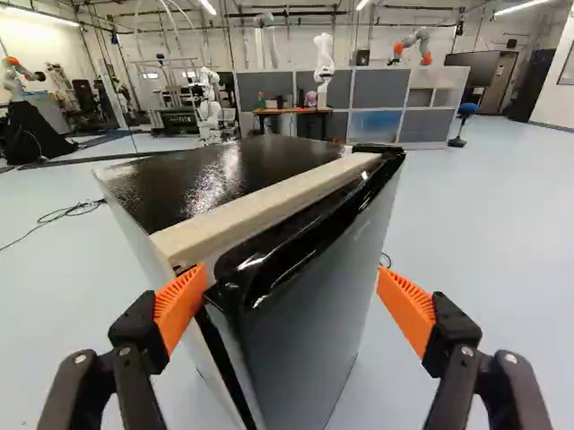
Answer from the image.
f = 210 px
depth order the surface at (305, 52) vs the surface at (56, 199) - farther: the surface at (305, 52)
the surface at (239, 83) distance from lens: 2.99 meters
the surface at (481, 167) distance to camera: 2.86 meters
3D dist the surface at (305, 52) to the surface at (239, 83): 4.96 meters
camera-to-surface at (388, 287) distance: 0.17 meters
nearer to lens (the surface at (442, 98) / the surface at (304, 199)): the surface at (304, 199)
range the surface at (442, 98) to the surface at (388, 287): 4.48 meters
